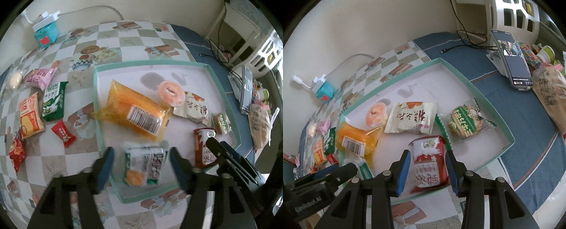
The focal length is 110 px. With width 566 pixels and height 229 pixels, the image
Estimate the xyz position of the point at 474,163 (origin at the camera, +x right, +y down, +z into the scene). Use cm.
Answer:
(6.9, 5.7, 13.8)

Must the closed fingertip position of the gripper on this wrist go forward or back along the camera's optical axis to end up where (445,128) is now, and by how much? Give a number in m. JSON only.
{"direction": "forward", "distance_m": 0.034}

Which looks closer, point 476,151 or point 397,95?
point 476,151

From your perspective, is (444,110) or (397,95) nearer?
(444,110)

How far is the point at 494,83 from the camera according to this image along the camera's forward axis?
0.626 feet

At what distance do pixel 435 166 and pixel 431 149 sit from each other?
0.071 feet

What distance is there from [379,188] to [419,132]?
4.64 inches

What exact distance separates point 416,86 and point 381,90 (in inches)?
3.31

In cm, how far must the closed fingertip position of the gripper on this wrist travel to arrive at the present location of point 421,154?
1.1

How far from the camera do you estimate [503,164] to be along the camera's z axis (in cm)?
12.5

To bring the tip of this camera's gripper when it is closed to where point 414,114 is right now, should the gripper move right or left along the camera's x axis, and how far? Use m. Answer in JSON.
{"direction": "left", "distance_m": 0.020}

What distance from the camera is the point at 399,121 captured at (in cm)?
17.9

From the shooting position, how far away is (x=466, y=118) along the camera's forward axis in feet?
0.49

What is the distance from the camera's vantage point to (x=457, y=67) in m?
0.24

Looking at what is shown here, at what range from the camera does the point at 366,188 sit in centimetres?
6.4

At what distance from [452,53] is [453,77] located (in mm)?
132

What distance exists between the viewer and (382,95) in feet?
0.81

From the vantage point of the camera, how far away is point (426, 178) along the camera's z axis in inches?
4.85

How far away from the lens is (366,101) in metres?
0.24

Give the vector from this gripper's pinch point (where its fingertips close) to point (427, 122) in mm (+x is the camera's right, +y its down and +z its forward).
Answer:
(0, -39, 35)

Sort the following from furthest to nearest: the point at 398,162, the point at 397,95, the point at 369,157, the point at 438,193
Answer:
the point at 397,95, the point at 369,157, the point at 438,193, the point at 398,162

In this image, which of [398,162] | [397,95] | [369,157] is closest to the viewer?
[398,162]

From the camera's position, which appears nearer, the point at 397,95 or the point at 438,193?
the point at 438,193

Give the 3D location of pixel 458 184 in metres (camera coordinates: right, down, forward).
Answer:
(0.022, 0.042, 0.066)

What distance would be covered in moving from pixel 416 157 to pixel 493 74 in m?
0.24

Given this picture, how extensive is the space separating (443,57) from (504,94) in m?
0.20

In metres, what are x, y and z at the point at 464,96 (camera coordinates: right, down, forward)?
(0.071, -0.052, 0.189)
